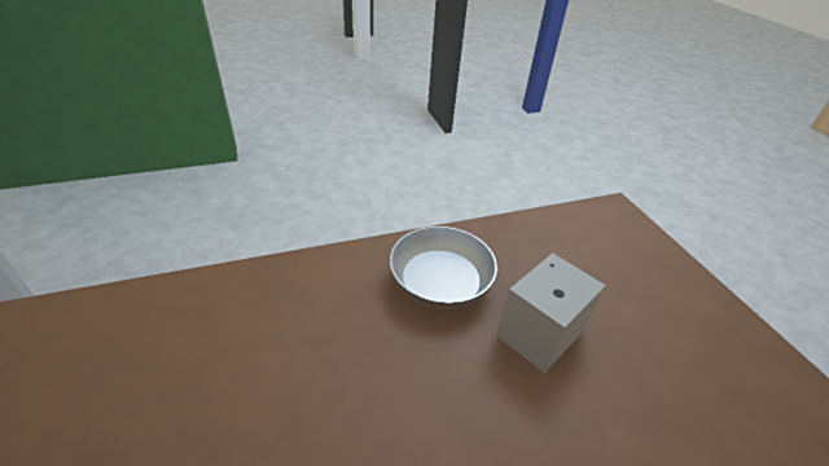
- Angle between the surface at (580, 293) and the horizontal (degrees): 0
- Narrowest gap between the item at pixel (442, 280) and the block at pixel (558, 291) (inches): 1.3
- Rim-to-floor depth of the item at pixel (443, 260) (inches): 1.0
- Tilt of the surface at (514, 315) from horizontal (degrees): 90
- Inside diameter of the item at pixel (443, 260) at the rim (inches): 4.6
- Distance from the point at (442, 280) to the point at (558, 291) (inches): 5.4
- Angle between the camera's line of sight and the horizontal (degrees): 41
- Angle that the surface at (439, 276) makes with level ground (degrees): 0
